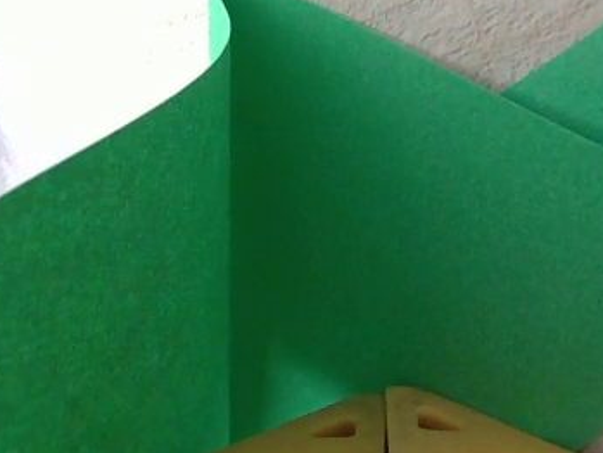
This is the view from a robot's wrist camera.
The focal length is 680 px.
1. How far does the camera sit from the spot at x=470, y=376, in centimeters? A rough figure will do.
8 centimeters.
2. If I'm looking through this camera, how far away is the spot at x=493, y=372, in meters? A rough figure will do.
0.07 meters.
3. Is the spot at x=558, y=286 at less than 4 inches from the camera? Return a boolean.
True
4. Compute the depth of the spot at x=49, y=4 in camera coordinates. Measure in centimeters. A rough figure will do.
13 centimeters.
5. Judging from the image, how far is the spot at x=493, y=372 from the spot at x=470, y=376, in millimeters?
3 millimeters.
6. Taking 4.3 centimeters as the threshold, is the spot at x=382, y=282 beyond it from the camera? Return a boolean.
True
